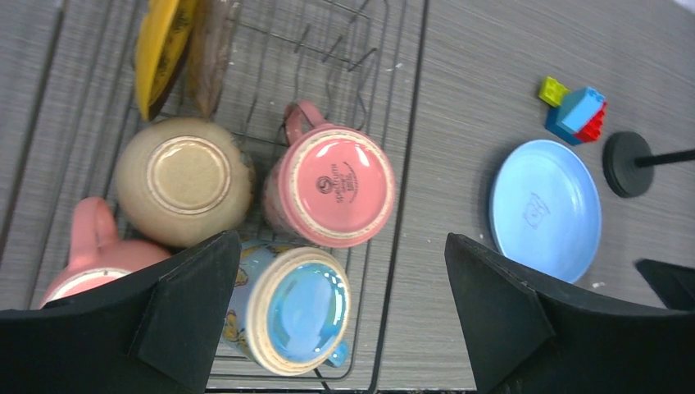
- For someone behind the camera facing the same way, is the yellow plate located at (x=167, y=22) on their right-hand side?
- no
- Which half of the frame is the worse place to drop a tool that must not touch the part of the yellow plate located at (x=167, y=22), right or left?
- left
